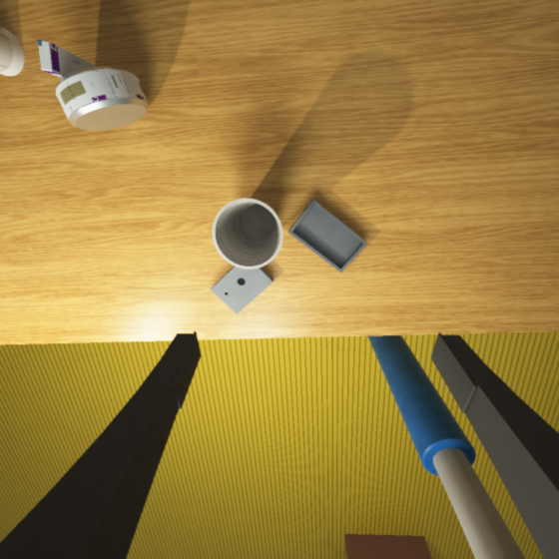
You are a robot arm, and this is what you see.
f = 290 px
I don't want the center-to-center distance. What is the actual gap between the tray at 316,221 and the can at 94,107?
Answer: 22 centimetres
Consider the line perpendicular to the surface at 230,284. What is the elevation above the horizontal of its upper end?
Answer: 90°
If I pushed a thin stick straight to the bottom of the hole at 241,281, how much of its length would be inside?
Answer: 1 centimetre
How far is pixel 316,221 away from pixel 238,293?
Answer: 15 centimetres
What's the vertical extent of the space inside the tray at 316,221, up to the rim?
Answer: 1 centimetre
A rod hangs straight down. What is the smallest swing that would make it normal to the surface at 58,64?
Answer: 90°
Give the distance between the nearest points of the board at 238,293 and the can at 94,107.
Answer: 21 centimetres
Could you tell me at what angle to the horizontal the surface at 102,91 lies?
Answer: 29°
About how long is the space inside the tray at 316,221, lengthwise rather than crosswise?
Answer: 9 centimetres
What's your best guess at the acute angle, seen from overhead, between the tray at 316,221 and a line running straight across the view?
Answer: 37°
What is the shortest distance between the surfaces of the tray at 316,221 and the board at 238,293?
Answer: 6 centimetres
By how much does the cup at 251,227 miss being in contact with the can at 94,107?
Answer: 15 centimetres
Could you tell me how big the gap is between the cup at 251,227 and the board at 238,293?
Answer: 2 centimetres
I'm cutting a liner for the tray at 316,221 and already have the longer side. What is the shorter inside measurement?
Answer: 5 centimetres
